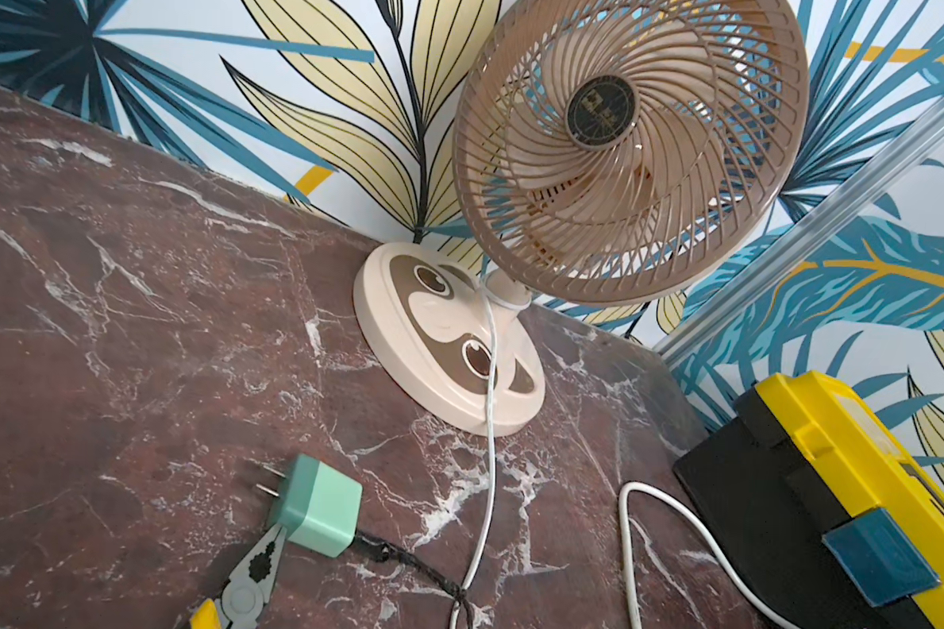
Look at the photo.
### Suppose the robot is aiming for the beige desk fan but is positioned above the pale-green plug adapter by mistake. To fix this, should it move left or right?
Right

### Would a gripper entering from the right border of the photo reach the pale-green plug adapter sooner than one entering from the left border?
No

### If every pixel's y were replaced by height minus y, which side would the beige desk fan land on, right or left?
Right

